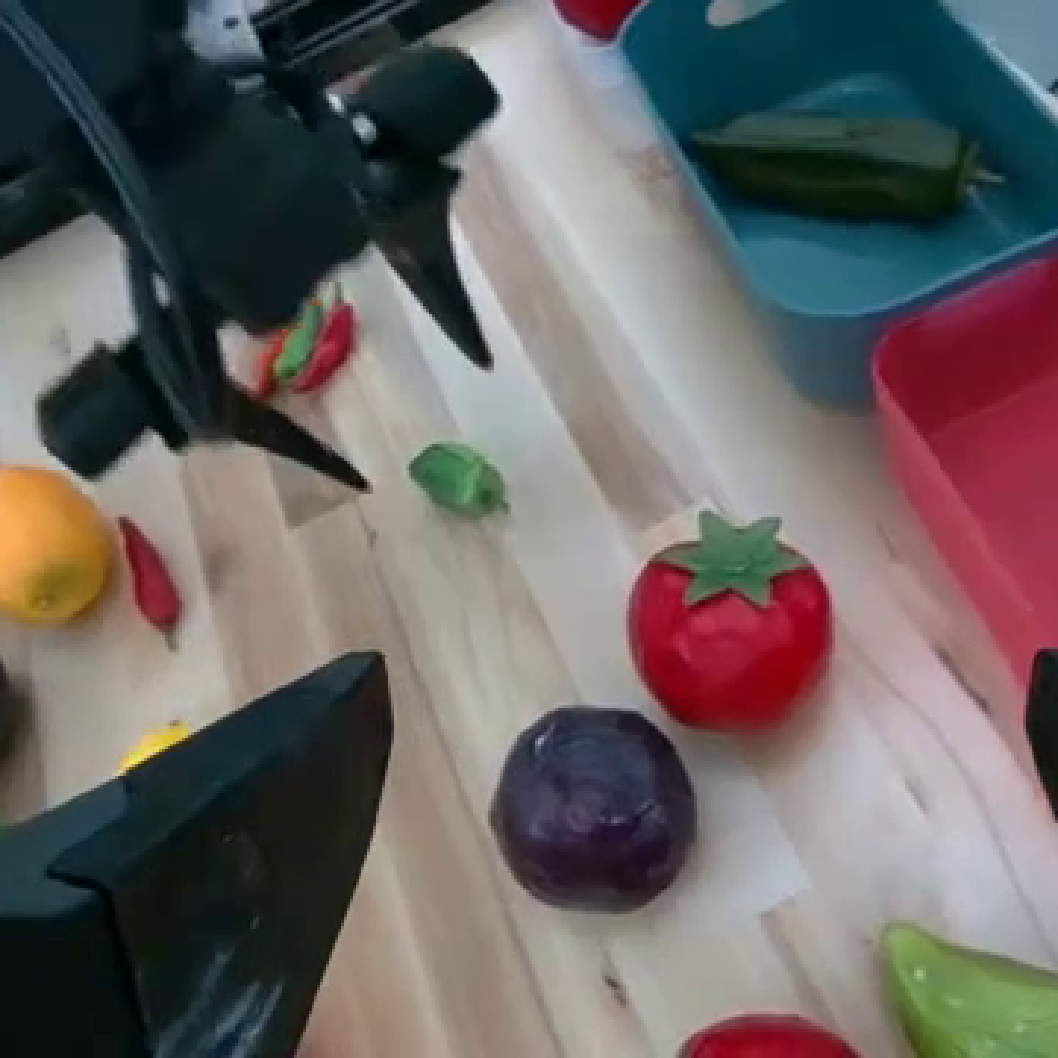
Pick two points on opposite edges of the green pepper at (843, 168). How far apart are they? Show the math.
Actual size ~ 4.4 cm
Opposite edges: (842, 219), (846, 116)
Apparent size = sqrt((846 - 842)**2 + (219 - 116)**2) = 103 px
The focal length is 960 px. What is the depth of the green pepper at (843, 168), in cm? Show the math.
Depth = focal length * actual size / apparent size = 960 * 4.4 / 103 = 41.0 cm
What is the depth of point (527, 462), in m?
0.415
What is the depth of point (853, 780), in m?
0.325
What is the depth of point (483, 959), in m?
0.324
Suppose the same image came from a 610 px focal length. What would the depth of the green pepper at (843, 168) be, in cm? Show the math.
Depth = focal length * actual size / apparent size = 610 * 4.4 / 103 = 26.1 cm
